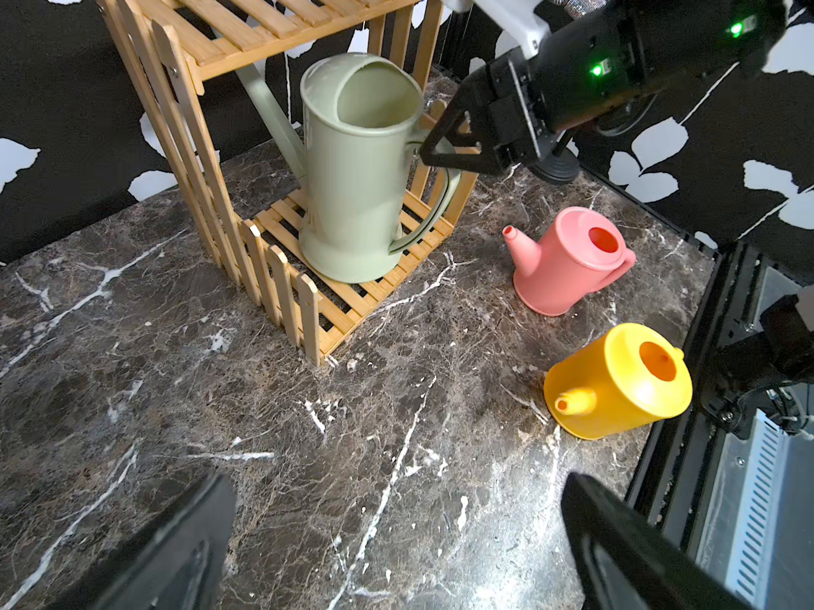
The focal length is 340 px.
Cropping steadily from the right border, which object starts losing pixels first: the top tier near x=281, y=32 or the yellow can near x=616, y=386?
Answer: The yellow can
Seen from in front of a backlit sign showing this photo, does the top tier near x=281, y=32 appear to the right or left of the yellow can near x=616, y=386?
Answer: Left
